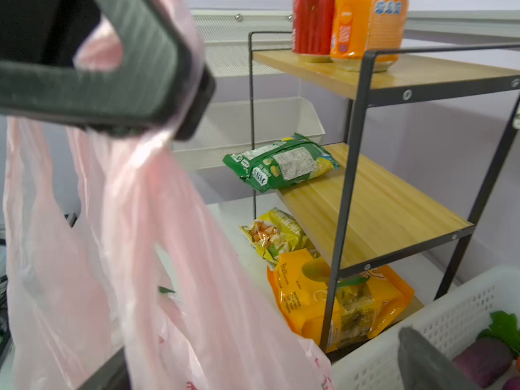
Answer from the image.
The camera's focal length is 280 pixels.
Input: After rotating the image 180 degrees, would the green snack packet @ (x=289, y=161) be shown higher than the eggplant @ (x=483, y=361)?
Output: No.
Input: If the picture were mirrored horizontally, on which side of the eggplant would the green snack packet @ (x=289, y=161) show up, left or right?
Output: Right.
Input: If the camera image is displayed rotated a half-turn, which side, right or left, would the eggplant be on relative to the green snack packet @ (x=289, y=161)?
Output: Left.
